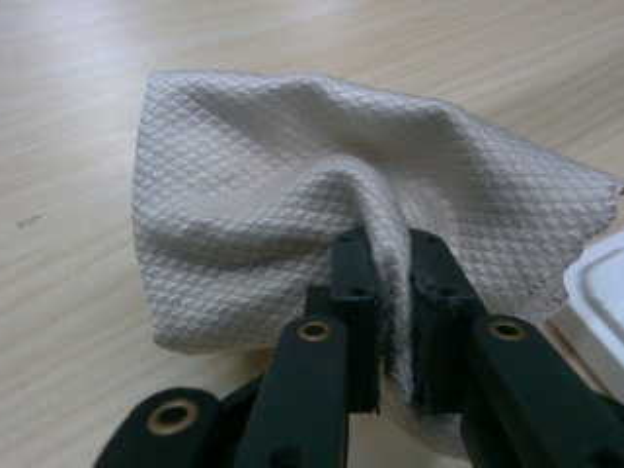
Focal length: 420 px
<question>How much is the distance from the cloth at pixel (328,205) to the spot at (601,258)?</question>
<answer>Approx. 10.3 centimetres.</answer>
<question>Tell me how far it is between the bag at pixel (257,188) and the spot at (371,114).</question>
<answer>Bag not found.</answer>
<question>Give the pixel coordinates of the table.</question>
<answer>(55,117)</answer>
<question>Give me the range from the camera to the spot at (10,390).</question>
<answer>Approx. 14.3 centimetres.</answer>
<question>Say whether the spot at (176,63) is located less than 40 centimetres from the camera that shot this.</question>
<answer>Yes.</answer>
